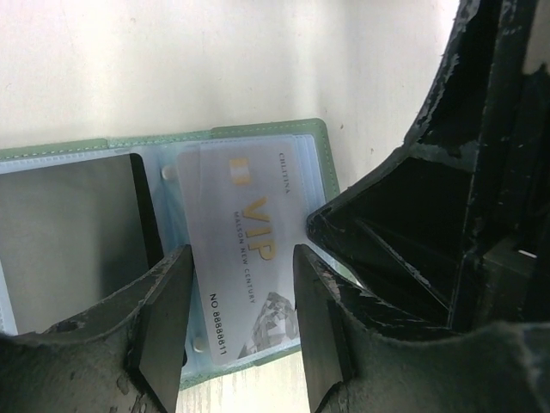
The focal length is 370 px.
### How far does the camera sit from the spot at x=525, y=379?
3.2 centimeters

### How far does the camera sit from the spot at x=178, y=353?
10.8 centimeters

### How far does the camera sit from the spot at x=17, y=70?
13.3 centimeters

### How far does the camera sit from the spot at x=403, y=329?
7.0 centimeters

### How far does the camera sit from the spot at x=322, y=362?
9.1 centimeters

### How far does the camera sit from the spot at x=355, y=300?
9.1 centimeters

